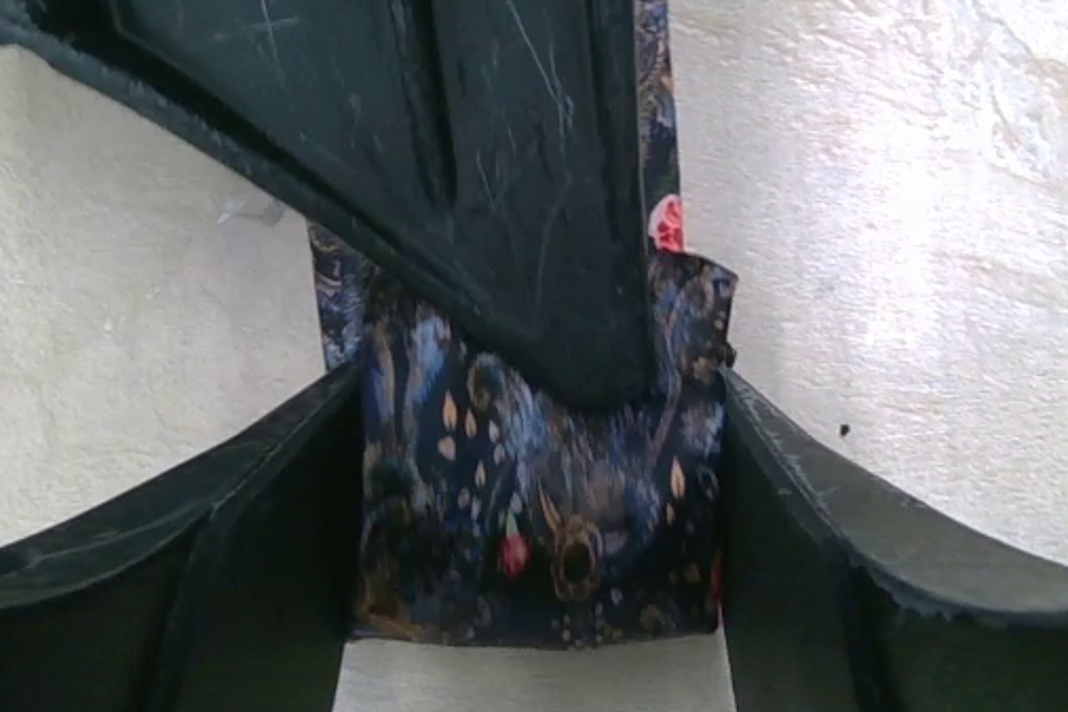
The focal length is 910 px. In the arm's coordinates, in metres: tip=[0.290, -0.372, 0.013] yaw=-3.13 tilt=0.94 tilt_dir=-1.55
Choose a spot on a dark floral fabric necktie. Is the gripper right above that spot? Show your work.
Dark floral fabric necktie: at (564, 552)
Going straight down, the gripper lands at: (538, 386)
Error right in the image ≈ 0.006 m
Error up in the image ≈ -0.019 m
Image right, in the arm's axes = (cos(yaw), sin(yaw)) = (cos(-3.13), sin(-3.13)) = (-1.000, -0.012)
Image up, in the arm's axes = (-sin(yaw), cos(yaw)) = (0.012, -1.000)
Move = error right × image right + error up × image up = 0.006 × (-1.000, -0.012) + (-0.019) × (0.012, -1.000) = (-0.006, 0.019) m
Target = tip + move = (0.290, -0.372) + (-0.006, 0.019) = (0.284, -0.353) m
Length of the move = √((-0.006)² + 0.019²) = 0.01992 m
Lined up (within 0.02 m)? 0.01992 < 0.02, so yes
